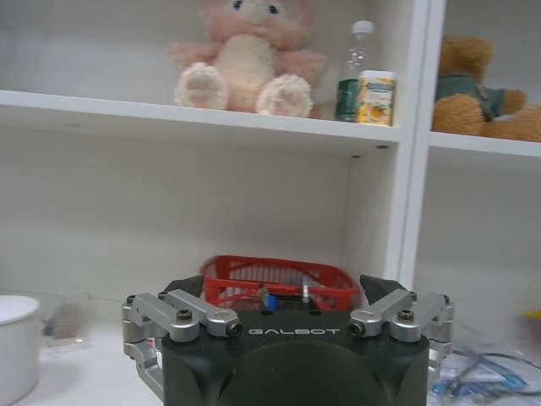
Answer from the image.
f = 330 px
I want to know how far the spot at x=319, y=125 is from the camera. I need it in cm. 41.2 centimeters
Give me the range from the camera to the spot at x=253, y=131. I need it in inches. 17.3 inches
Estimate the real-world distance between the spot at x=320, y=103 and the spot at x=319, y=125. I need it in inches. 9.4 inches
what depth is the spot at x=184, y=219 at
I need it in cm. 65.8 centimeters
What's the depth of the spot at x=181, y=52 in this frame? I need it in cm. 51.1 centimeters
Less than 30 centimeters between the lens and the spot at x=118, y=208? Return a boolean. false
